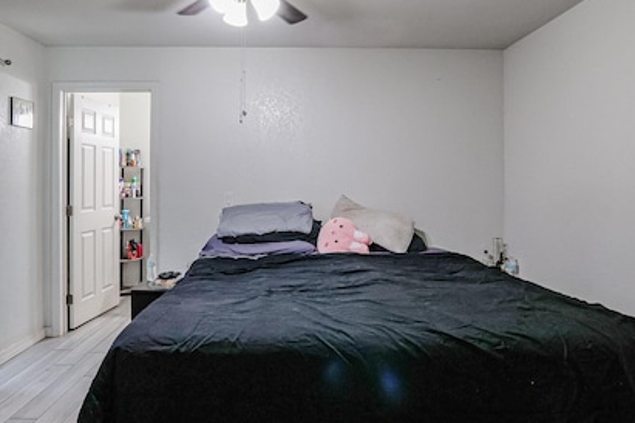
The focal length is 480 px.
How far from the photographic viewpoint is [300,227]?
139 inches

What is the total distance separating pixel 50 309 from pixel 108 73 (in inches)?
76.8

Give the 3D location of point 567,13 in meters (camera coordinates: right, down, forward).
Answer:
(1.64, -1.31, 3.16)

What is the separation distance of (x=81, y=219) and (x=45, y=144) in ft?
2.24

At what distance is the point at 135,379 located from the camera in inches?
62.3

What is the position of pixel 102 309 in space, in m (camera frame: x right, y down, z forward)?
(-1.99, 0.90, 4.48)

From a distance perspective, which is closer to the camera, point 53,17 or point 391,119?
point 53,17

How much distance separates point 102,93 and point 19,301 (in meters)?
1.83

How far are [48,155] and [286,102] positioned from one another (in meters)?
1.95

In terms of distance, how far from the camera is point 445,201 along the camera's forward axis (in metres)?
4.06

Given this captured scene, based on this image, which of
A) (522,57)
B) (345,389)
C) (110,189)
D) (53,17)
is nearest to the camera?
(345,389)

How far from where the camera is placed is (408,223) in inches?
144

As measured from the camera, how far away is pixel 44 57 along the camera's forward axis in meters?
3.76

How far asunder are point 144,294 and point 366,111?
2.21 meters

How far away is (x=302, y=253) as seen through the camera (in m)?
3.21

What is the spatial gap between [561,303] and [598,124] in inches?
53.1

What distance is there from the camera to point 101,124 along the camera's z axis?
434 cm

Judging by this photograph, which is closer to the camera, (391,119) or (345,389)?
(345,389)

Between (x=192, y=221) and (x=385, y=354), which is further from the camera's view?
(x=192, y=221)

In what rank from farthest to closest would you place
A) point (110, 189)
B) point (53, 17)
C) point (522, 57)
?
point (110, 189), point (522, 57), point (53, 17)

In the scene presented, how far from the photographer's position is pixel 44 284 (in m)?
3.82

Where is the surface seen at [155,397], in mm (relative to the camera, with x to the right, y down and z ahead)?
(-523, 594, 1575)

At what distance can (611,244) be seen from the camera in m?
2.80
